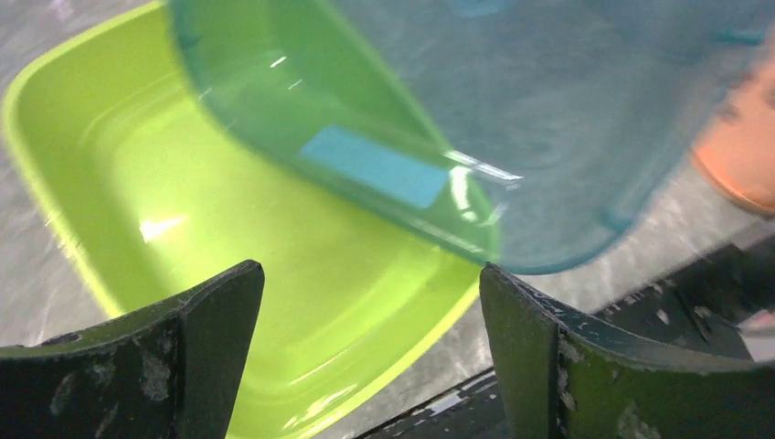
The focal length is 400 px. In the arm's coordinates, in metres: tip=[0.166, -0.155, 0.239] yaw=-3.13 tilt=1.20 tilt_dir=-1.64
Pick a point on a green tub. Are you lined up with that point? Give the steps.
Green tub: at (168, 205)
Going straight down, the gripper lands at: (326, 312)
Error right in the image ≈ -0.151 m
Error up in the image ≈ 0.093 m
Image right, in the arm's axes = (cos(yaw), sin(yaw)) = (cos(-3.13), sin(-3.13)) = (-1.000, -0.012)
Image up, in the arm's axes = (-sin(yaw), cos(yaw)) = (0.012, -1.000)
Move = error right · image right + error up · image up = -0.151 · (-1.000, -0.012) + 0.093 · (0.012, -1.000) = (0.152, -0.091) m
New position = tip + move = (0.166, -0.155) + (0.152, -0.091) = (0.318, -0.246) m
Length of the move = √(0.152² + (-0.091)²) = 0.177 m
Lined up (within 0.02 m)? 0.177 ≥ 0.02, so no
